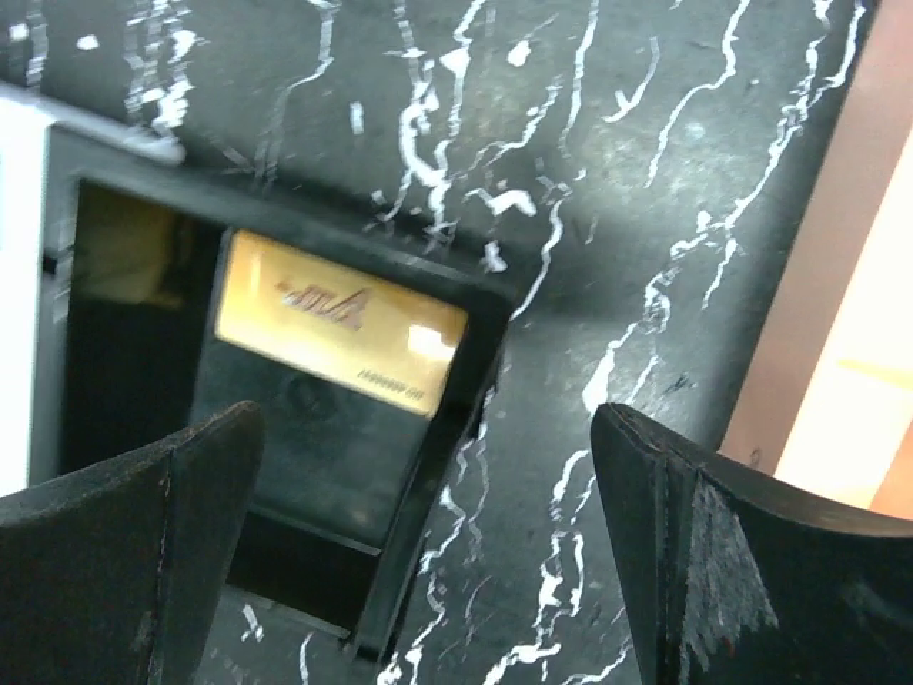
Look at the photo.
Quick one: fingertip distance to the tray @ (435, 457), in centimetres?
1.3cm from the fingertips.
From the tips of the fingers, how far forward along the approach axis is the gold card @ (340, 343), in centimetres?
Roughly 4.9cm ahead of the tips.
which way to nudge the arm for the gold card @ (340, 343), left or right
I'd say left.
